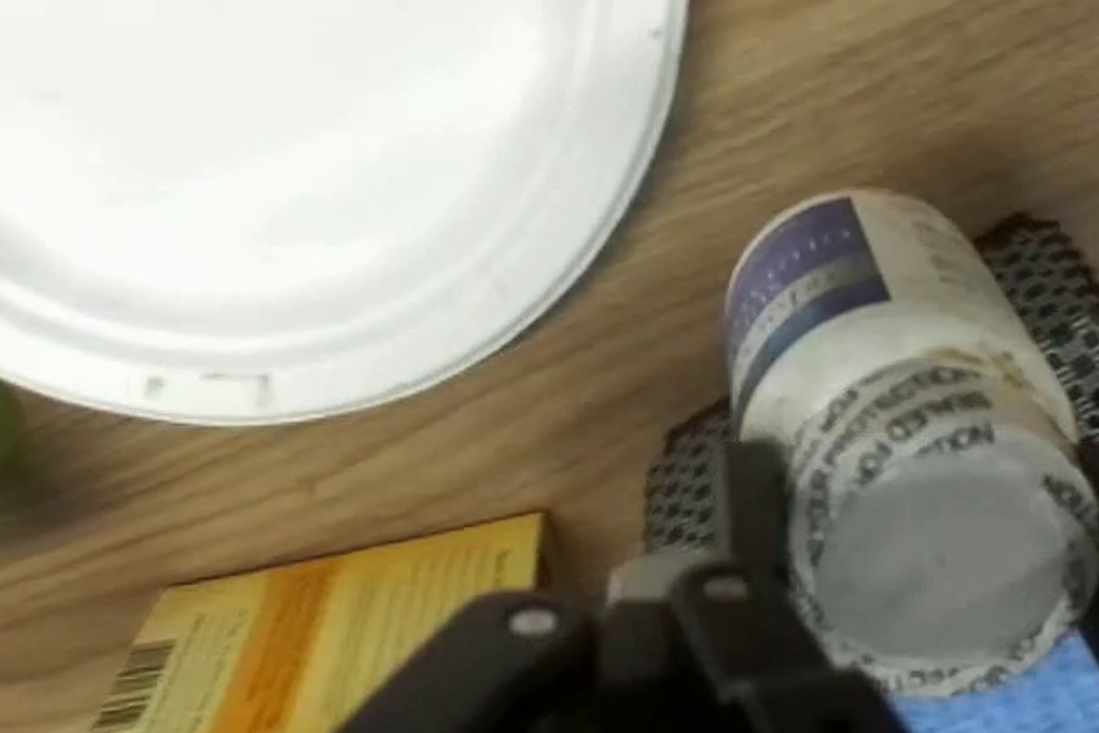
Tell me how far into the scene the white bottle at [873, 309] sits, measured from the camera. Give it in centimetres. 16.8 cm.
The white bottle at [873, 309] — how wide is it in reality? Give it in centimetres. 3.8 cm.
